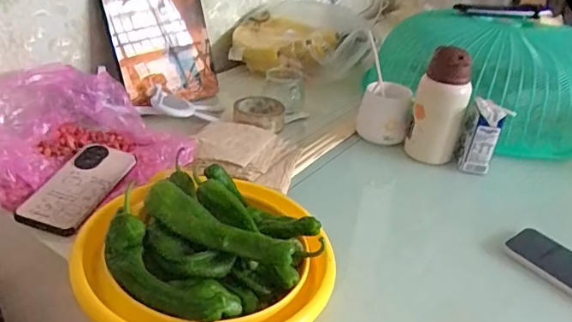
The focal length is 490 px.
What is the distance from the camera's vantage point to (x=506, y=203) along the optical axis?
87.5 centimetres

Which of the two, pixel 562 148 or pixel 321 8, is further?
pixel 321 8

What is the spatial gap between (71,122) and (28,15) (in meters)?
0.167

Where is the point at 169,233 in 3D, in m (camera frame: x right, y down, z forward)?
(-0.114, 0.072, 0.486)

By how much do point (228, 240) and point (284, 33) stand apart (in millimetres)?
708

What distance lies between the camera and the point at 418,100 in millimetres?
775

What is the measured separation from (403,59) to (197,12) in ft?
1.389

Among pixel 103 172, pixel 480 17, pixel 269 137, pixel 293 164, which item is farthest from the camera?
pixel 480 17

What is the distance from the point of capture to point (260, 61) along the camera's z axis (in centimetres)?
103.9

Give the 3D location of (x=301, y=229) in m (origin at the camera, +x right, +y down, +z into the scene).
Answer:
(0.016, 0.073, 0.525)

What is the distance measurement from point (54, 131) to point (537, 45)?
0.826 meters

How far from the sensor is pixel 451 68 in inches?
28.65

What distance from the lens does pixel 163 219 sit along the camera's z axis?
49.7 centimetres

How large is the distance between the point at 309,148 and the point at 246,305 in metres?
0.372

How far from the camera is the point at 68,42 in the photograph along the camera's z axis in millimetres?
799

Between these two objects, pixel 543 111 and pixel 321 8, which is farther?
pixel 321 8

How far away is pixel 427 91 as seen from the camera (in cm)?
75.7

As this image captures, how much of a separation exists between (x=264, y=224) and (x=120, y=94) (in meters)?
0.348

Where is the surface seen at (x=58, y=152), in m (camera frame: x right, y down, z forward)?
(-0.320, -0.012, 0.698)

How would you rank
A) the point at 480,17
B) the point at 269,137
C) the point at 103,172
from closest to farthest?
the point at 103,172 → the point at 269,137 → the point at 480,17

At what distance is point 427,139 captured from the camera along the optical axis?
2.559ft

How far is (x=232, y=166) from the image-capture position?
0.701 meters

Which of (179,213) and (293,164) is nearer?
(179,213)
